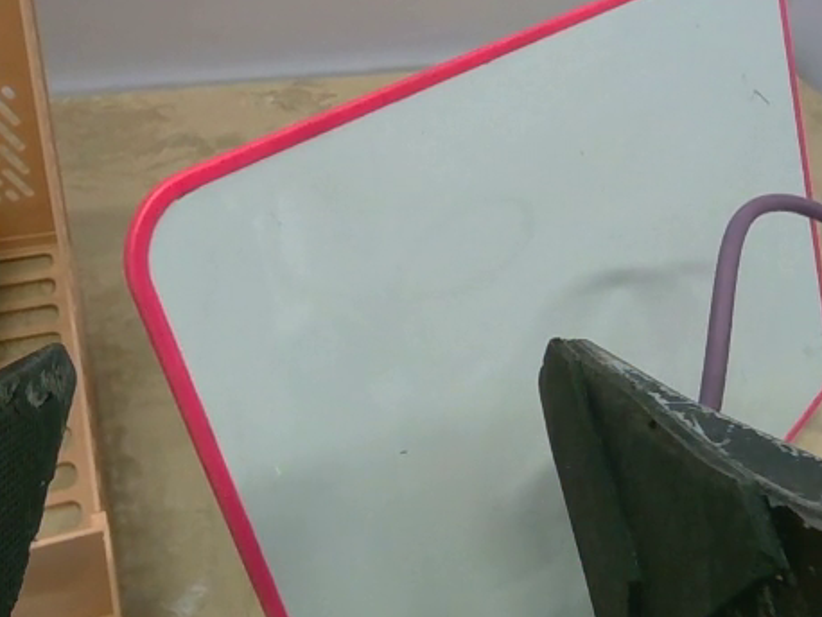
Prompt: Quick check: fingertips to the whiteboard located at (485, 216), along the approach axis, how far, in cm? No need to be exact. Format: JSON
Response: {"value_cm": 12}

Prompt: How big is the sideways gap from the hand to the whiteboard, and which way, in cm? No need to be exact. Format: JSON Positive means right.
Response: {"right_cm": 6}

